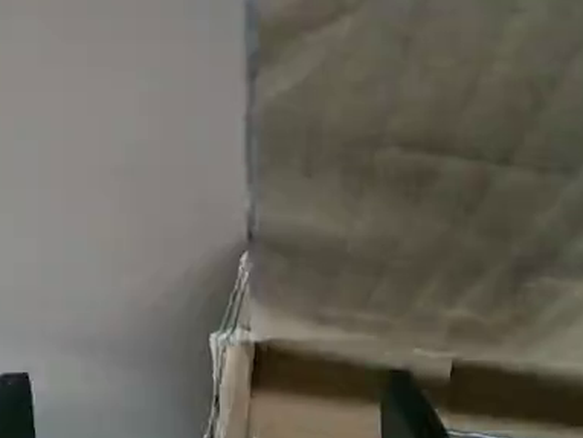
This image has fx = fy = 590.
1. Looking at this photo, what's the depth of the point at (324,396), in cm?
About 35.7 cm.
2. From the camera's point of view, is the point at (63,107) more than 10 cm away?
Yes.
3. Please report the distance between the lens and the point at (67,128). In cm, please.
About 33.8 cm.
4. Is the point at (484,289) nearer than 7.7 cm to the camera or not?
No.
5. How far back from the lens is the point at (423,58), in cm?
About 10.2 cm.
